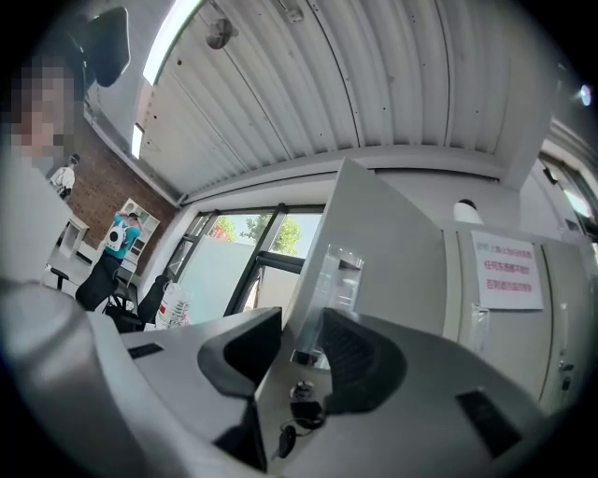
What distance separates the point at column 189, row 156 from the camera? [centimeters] 179 cm
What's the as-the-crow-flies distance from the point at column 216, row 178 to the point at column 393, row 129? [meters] 2.59 m
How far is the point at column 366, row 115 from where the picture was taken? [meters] 0.82 m
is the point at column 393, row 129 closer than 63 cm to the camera No
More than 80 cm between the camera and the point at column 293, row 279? Yes
